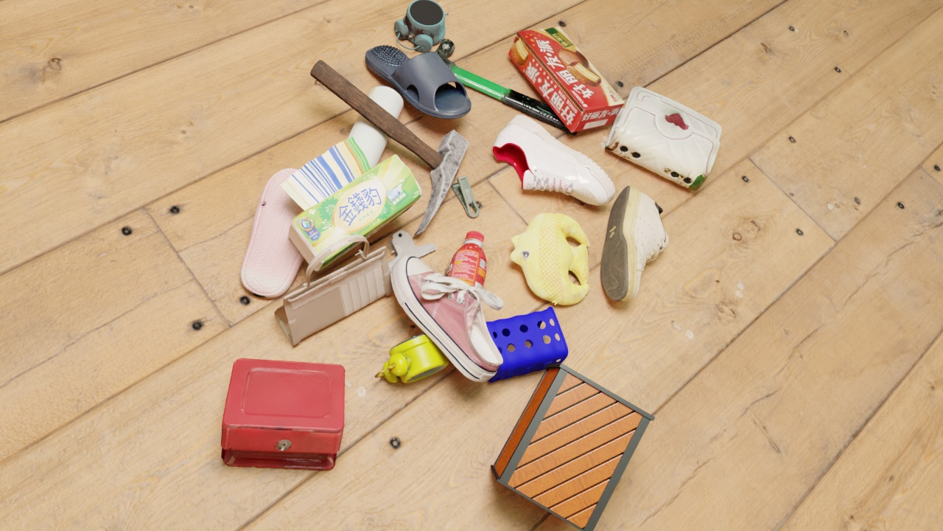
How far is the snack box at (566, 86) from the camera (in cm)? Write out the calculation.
Opposite edges: (522, 30), (606, 125)
Real size across the view ~ 24.9 cm
Apparent size = sqrt((606 - 522)**2 + (125 - 30)**2) = 127 px
Focal length ~ 680 px
Depth = focal length * real size / apparent size = 680 * 24.9 / 127 = 133.3 cm
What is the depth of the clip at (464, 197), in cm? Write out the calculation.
Opposite edges: (457, 178), (477, 217)
Real size across the view ~ 7.6 cm
Apparent size = sqrt((477 - 457)**2 + (217 - 178)**2) = 44 px
Depth = focal length * real size / apparent size = 680 * 7.6 / 44 = 117.5 cm
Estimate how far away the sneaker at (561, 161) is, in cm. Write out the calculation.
Opposite edges: (498, 133), (604, 205)
Real size across the view ~ 23.2 cm
Apparent size = sqrt((604 - 498)**2 + (205 - 133)**2) = 128 px
Depth = focal length * real size / apparent size = 680 * 23.2 / 128 = 123.2 cm
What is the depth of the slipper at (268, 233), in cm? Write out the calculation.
Opposite edges: (295, 168), (261, 297)
Real size across the view ~ 21.1 cm
Apparent size = sqrt((295 - 261)**2 + (297 - 168)**2) = 133 px
Depth = focal length * real size / apparent size = 680 * 21.1 / 133 = 107.9 cm
